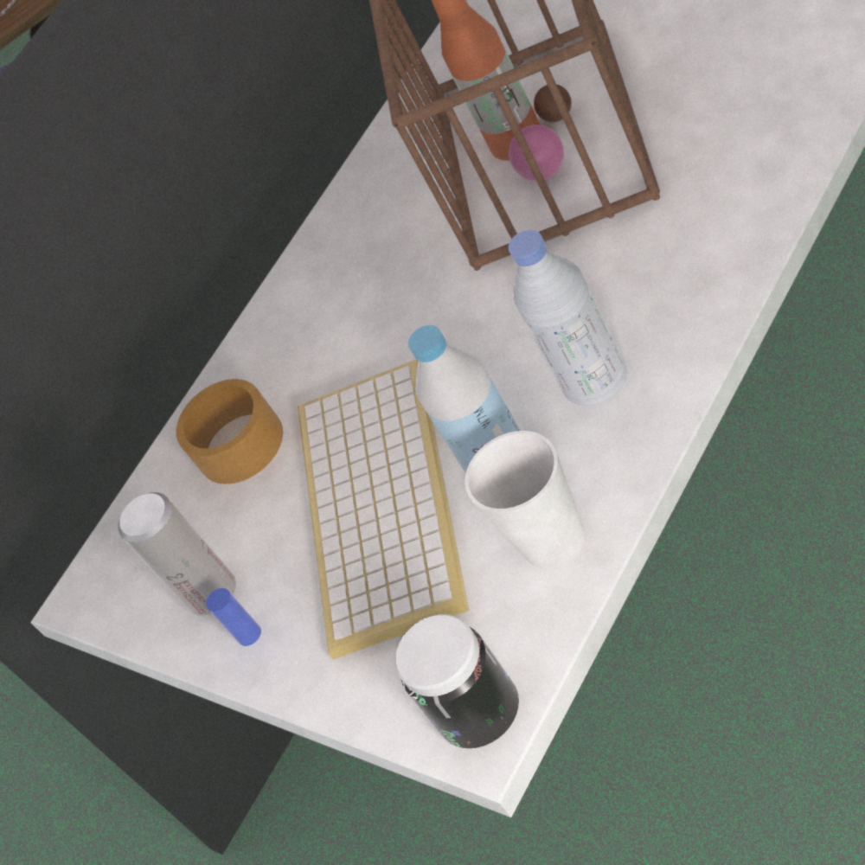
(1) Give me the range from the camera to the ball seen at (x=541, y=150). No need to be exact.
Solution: approximately 1.8 m
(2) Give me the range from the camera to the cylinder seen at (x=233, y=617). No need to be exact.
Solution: approximately 1.6 m
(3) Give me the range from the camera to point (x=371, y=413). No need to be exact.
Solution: approximately 1.7 m
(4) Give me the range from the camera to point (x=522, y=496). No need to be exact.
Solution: approximately 1.5 m
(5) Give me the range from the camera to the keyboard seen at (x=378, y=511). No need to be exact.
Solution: approximately 1.6 m
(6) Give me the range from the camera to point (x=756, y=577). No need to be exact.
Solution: approximately 2.2 m
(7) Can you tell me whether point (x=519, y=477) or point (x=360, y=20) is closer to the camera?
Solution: point (x=519, y=477)
